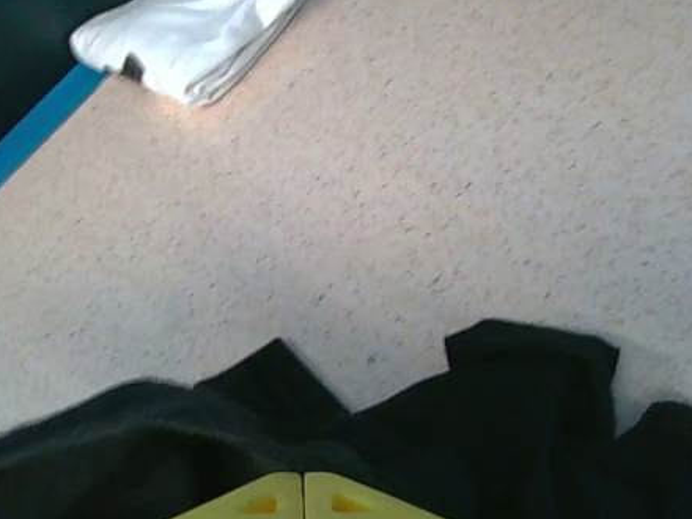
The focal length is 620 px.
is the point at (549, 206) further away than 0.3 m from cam yes
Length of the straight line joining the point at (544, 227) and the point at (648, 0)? 22.9 cm
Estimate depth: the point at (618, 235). 42.7 cm
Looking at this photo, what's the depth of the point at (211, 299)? 48.6 cm
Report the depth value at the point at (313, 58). 59.5 cm
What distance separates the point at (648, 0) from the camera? 52.2 cm
